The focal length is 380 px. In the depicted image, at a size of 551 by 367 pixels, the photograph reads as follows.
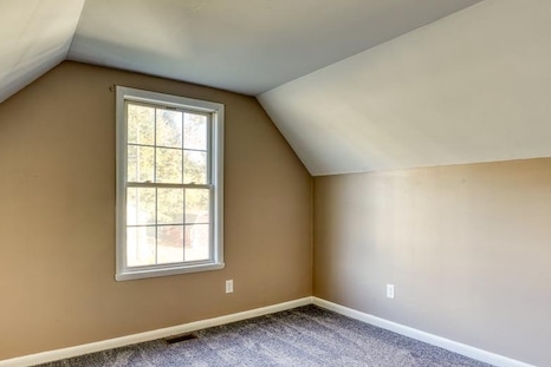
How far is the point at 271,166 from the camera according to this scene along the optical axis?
4092mm

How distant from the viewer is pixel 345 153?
380 cm

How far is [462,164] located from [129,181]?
2.77 metres

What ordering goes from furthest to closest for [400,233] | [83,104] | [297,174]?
[297,174]
[400,233]
[83,104]

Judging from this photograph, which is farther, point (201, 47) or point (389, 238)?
point (389, 238)

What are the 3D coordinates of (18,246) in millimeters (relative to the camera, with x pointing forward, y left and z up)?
(2684, 1871, -458)

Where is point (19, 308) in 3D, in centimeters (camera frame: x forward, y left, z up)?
(267, 187, -91)

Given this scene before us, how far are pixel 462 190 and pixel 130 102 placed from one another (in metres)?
2.87

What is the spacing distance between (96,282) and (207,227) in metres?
1.11

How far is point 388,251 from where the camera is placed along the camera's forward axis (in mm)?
3617

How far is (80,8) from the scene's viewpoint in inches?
82.5

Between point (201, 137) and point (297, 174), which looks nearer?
point (201, 137)

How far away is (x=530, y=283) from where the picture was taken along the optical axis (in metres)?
2.68

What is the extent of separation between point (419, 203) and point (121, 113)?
8.80ft

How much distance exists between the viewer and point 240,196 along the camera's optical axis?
385 cm

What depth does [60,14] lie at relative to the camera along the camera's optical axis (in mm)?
1946

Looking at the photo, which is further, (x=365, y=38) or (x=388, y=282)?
(x=388, y=282)

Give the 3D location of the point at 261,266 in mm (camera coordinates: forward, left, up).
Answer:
(3985, 148, -887)

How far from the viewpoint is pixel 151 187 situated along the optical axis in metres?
3.33

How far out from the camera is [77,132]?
297cm

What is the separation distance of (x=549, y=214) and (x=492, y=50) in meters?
1.22

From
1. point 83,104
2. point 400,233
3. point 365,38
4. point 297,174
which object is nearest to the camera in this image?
point 365,38

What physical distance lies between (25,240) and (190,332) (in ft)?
5.19
